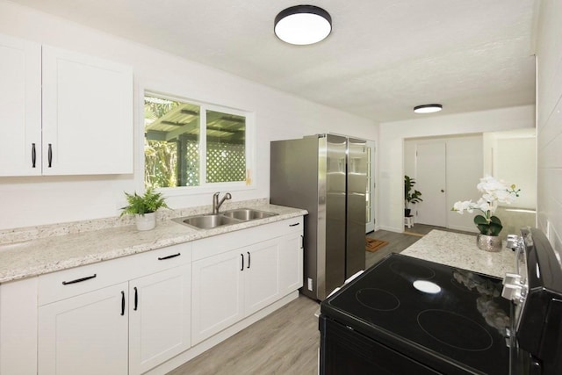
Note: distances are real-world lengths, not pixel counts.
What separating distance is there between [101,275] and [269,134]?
2.29 meters

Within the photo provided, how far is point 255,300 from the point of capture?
2.21m

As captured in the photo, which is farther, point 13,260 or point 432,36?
point 432,36

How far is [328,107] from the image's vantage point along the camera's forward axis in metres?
4.14

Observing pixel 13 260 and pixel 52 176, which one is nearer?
pixel 13 260

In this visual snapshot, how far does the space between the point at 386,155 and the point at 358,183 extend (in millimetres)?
2909

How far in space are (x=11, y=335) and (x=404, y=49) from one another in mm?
3223

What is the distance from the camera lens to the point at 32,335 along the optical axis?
1211mm

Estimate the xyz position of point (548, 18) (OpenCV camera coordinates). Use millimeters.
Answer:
(1308, -829, 1198)

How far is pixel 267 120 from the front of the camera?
3.14 metres

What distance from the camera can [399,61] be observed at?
243 cm

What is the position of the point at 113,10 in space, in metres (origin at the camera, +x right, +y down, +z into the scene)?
(-1.14, -1.20, 1.66)

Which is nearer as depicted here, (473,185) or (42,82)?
(42,82)

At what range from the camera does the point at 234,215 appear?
8.93ft

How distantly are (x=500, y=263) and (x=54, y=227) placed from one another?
2809 millimetres

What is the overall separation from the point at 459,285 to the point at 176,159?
241cm

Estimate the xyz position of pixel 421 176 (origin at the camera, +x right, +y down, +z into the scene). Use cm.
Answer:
(348, -28, 609)

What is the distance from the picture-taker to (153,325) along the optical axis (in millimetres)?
1599

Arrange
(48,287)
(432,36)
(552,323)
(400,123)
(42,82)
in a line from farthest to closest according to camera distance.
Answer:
(400,123) > (432,36) > (42,82) > (48,287) > (552,323)

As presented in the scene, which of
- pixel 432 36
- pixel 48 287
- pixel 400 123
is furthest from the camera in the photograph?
pixel 400 123

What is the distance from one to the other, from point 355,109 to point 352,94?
918 mm

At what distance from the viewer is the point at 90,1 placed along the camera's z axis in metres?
1.58

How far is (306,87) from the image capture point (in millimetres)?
3141
